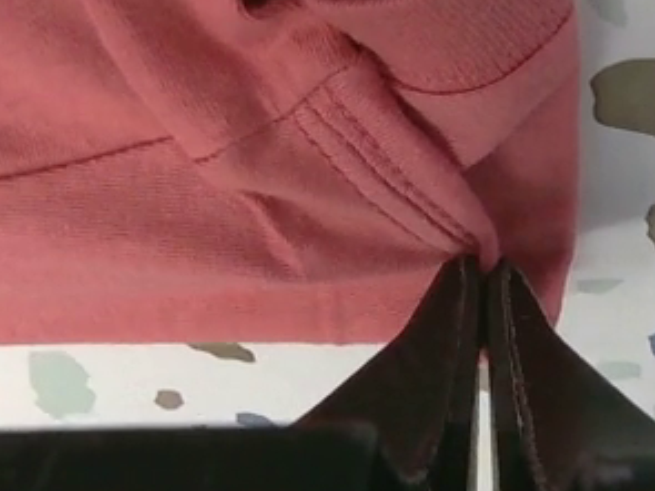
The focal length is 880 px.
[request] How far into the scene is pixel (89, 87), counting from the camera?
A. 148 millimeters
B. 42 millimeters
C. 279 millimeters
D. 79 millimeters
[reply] A.
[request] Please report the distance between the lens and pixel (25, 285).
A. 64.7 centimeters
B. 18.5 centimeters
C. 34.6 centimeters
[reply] B.
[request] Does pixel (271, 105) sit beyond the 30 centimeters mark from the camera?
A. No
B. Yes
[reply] A.
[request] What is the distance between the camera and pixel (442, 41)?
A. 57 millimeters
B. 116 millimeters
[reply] B.
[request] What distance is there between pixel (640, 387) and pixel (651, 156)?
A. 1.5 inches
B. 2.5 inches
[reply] B.
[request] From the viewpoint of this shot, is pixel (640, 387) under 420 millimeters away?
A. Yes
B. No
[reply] A.
